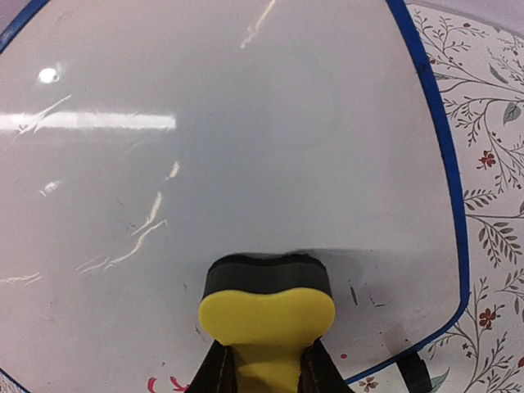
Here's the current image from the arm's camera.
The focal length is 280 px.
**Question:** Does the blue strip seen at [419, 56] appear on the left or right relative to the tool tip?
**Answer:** right

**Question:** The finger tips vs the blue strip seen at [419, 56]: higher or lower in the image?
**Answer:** lower

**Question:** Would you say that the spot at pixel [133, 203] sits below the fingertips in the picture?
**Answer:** no

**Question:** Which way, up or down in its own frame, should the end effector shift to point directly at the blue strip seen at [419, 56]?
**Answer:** up

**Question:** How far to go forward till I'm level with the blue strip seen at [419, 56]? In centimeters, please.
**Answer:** 1.6cm

